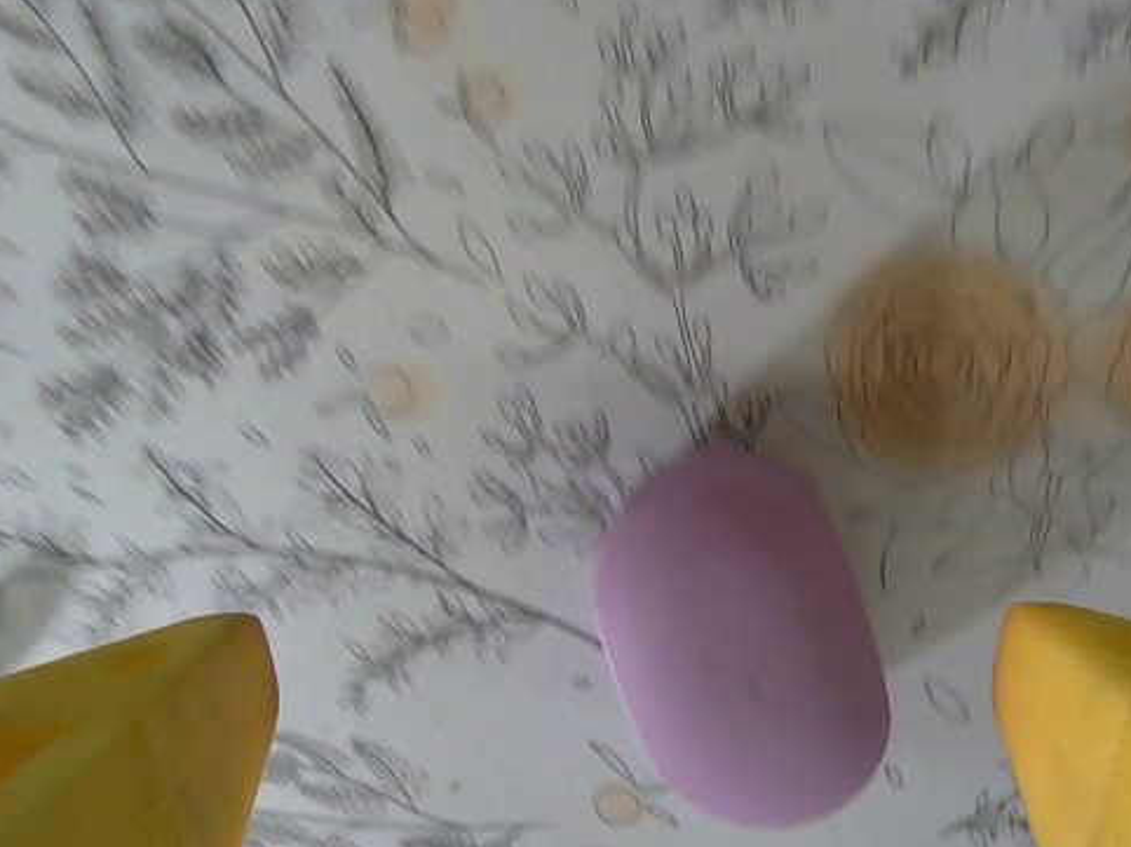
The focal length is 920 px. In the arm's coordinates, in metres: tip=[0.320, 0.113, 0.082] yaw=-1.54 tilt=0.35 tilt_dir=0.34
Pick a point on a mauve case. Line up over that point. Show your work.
Mauve case: at (740, 634)
Where the gripper would land: (665, 510)
Gap right in the picture ≈ 0.011 m
Gap up in the picture ≈ -0.018 m
Picture right, in the arm's axes = (cos(yaw), sin(yaw)) = (cos(-1.54), sin(-1.54)) = (0.031, -1.000)
Picture up, in the arm's axes = (-sin(yaw), cos(yaw)) = (1.000, 0.031)
Move = gap right × picture right + gap up × picture up = 0.011 × (0.031, -1.000) + (-0.018) × (1.000, 0.031) = (-0.018, -0.012) m
New position = tip + move = (0.320, 0.113) + (-0.018, -0.012) = (0.302, 0.101) m
Distance to move = √((-0.018)² + (-0.012)²) = 0.022 m
Lined up before moving (within 0.02 m)? 0.022 ≥ 0.02, so no
